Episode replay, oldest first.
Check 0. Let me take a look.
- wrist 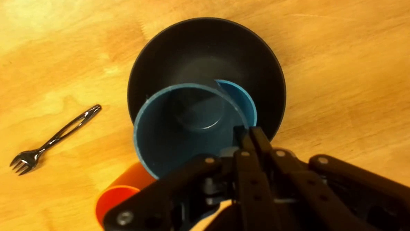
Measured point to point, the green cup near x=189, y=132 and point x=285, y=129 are 16 cm apart.
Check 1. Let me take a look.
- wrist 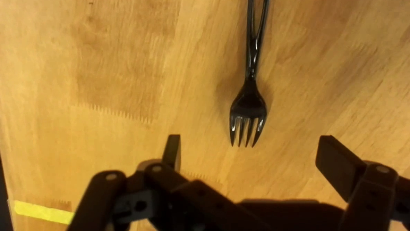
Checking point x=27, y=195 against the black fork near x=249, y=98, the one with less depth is the black fork near x=249, y=98.
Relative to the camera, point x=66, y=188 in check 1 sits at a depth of 27 cm.
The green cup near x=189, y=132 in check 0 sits 24 cm from the camera.
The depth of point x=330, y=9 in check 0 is 30 cm.
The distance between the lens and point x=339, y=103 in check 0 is 33 cm.
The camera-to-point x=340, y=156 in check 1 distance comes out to 14 cm.
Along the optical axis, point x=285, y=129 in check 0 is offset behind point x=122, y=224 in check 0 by 26 cm.
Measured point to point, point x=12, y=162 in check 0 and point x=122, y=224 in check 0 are 39 cm apart.
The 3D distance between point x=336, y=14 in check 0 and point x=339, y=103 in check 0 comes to 11 cm.
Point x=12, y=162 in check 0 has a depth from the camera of 37 cm.
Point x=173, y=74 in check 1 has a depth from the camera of 20 cm.
